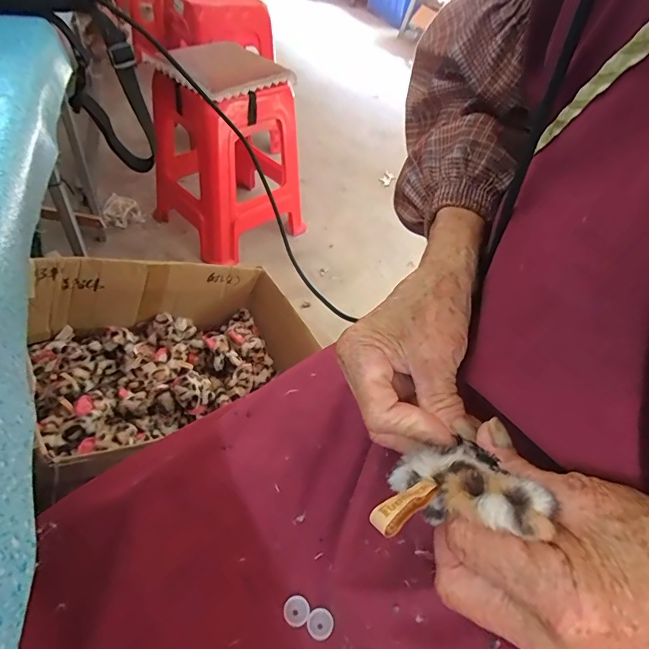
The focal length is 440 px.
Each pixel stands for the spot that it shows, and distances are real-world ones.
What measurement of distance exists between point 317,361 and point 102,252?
1.17 meters

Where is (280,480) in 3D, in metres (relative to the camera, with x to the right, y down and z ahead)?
(-0.032, 0.112, 0.313)

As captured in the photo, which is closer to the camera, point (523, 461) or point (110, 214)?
point (523, 461)

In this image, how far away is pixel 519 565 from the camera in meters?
0.17

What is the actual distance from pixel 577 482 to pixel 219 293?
88.9 cm

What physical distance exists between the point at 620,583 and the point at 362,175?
6.131 feet

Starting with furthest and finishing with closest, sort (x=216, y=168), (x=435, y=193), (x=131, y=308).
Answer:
(x=216, y=168), (x=131, y=308), (x=435, y=193)

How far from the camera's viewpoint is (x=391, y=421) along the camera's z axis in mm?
229

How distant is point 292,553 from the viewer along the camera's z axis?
0.31m

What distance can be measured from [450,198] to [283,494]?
9.28 inches

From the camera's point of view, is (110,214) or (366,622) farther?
(110,214)

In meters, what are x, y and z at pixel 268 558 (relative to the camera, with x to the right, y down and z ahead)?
(-0.038, 0.160, 0.301)

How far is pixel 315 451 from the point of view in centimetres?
32.2

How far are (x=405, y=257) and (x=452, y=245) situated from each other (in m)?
1.22

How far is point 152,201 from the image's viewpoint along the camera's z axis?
5.803 ft

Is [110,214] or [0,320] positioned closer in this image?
[0,320]

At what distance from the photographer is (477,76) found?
11.41 inches

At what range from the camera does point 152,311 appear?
0.93 meters

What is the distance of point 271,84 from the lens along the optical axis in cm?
114.3

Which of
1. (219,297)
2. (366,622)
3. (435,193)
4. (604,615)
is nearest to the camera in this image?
(604,615)

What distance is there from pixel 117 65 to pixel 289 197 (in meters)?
0.93

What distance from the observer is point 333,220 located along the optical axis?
1.61 m

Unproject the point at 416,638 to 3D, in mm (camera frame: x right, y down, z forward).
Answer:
(51, 174, 242)
